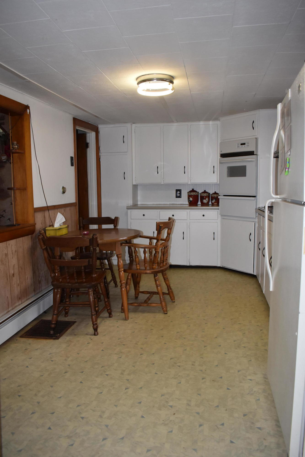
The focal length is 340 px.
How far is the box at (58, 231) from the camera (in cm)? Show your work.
Opposite edges: (45, 232), (68, 229)
Real size: about 21.5 cm
Apparent size = sqrt((68 - 45)^2 + (232 - 229)^2) = 23 px
Distance from the camera = focal length * real size / apparent size = 340 * 21.5 / 23 = 317.8 cm
